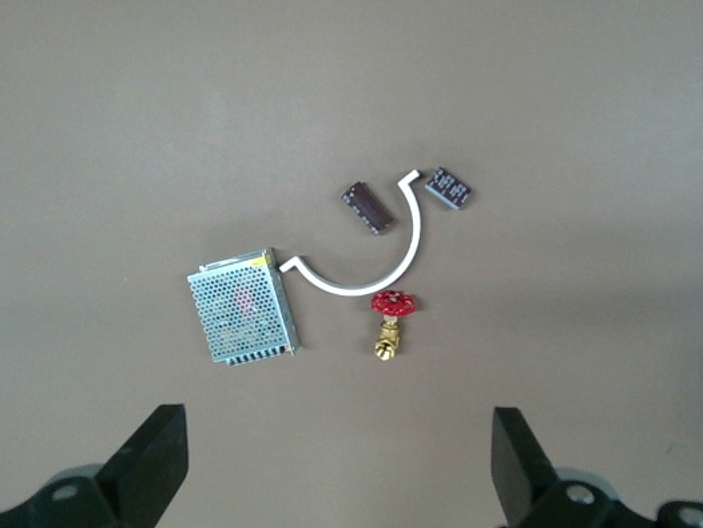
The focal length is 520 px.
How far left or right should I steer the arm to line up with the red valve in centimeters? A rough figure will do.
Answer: Right: 3 cm
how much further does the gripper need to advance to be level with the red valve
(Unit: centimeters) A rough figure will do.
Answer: 43 cm
